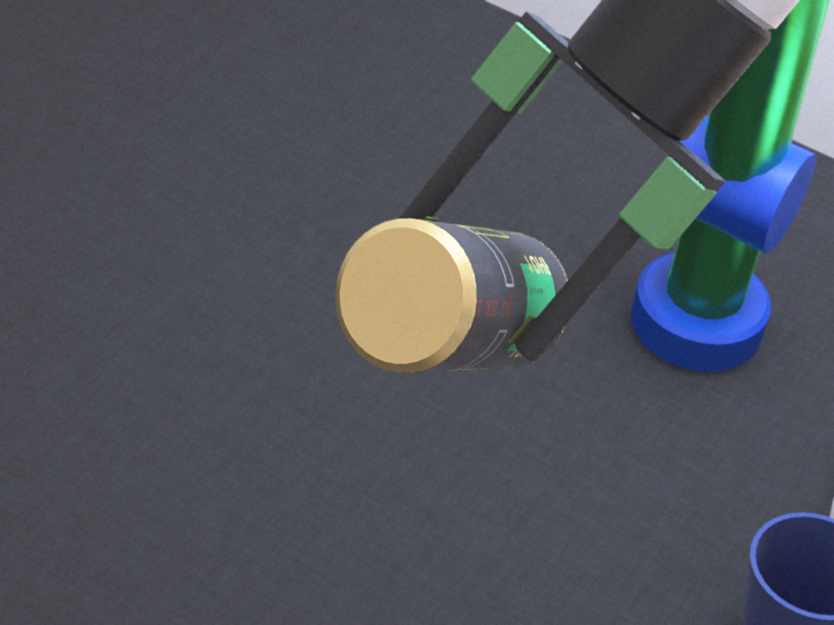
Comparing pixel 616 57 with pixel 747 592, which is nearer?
pixel 616 57

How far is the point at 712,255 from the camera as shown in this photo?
1.237 meters

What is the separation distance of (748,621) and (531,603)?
13.0cm

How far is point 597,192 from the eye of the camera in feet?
4.641

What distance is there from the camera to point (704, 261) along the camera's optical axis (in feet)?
4.076

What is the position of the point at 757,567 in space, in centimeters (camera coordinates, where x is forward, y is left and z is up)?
(106.8, -19.4, -14.5)

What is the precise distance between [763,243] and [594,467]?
18.0cm

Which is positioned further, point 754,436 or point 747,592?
point 754,436

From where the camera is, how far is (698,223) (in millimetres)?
1229

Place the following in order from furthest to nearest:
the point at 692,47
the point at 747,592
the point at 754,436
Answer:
the point at 754,436 > the point at 747,592 > the point at 692,47

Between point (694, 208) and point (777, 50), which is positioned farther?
point (777, 50)

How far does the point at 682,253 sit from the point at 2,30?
0.585 meters

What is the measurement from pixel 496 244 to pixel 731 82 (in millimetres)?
124

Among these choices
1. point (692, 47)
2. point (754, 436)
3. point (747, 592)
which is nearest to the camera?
point (692, 47)

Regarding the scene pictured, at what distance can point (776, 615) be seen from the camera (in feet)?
3.485

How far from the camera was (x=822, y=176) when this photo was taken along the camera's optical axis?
1.454m

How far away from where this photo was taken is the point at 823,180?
1.451 meters

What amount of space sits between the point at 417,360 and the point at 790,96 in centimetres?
44.1

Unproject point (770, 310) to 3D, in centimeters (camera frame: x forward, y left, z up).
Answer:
(129.3, -24.3, 0.2)

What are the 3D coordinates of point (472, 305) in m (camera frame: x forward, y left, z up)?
(0.785, -0.023, 0.003)

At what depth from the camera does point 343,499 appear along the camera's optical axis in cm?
117.7

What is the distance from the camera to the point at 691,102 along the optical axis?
79.1 cm

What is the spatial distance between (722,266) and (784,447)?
128 millimetres
